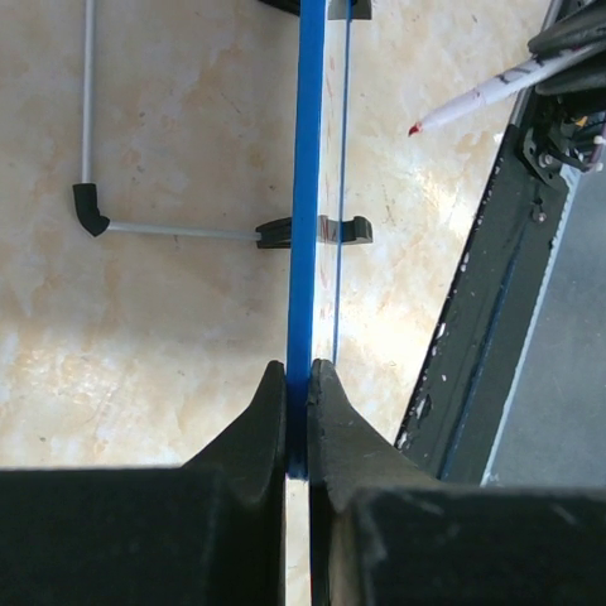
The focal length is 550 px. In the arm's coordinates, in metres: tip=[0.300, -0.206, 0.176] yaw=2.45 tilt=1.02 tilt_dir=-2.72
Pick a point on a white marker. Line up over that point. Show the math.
White marker: pixel (518, 78)
Going straight down, the gripper lands at: (118, 339)
Error right in the image ≈ 0.113 m
Error up in the image ≈ 0.112 m
Image right, in the arm's axes = (cos(yaw), sin(yaw)) = (cos(2.45), sin(2.45)) = (-0.770, 0.638)
Image up, in the arm's axes = (-sin(yaw), cos(yaw)) = (-0.638, -0.770)
Move = error right · image right + error up · image up = 0.113 · (-0.770, 0.638) + 0.112 · (-0.638, -0.770) = (-0.158, -0.014) m
New position = tip + move = (0.300, -0.206) + (-0.158, -0.014) = (0.142, -0.220) m
Length of the move = √((-0.158)² + (-0.014)²) = 0.159 m
Lined up before moving (within 0.02 m)? 0.159 ≥ 0.02, so no
